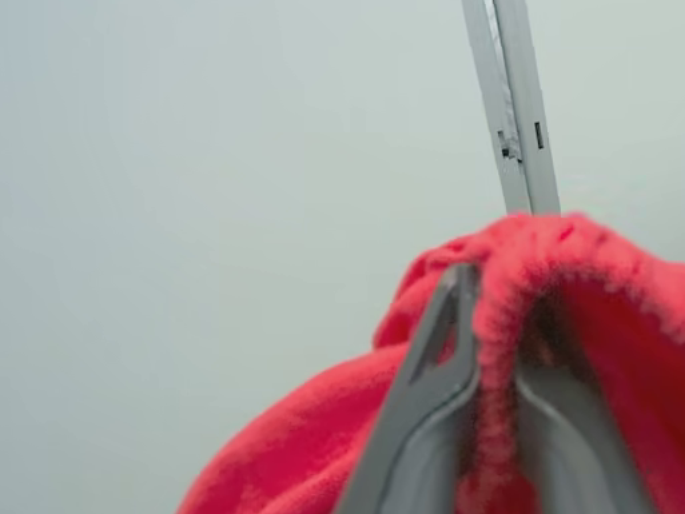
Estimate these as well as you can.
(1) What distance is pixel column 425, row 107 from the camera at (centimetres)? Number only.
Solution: 84.5
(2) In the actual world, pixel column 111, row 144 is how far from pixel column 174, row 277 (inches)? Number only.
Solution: 6.2
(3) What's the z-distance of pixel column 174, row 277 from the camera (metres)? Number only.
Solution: 0.812
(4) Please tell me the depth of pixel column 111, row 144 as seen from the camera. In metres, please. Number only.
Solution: 0.768
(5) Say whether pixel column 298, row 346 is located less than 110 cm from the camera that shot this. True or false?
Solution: True.
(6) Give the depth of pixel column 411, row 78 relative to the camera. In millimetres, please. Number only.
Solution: 834
